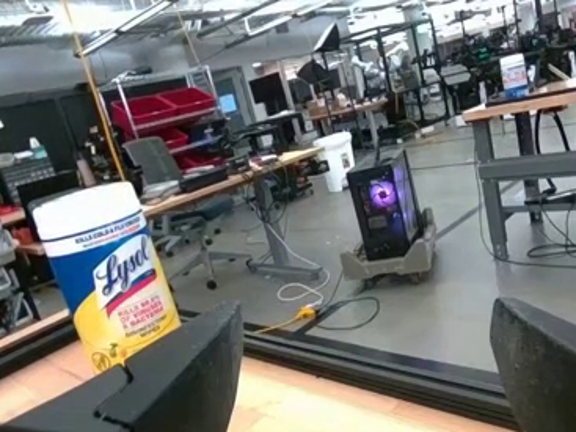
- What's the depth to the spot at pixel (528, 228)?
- 2.82 metres.
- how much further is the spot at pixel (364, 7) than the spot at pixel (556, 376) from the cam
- 4.82 metres.
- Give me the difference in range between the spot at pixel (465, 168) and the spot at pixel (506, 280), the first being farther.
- 2.22 metres.
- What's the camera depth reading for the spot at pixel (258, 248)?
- 3.69 metres.
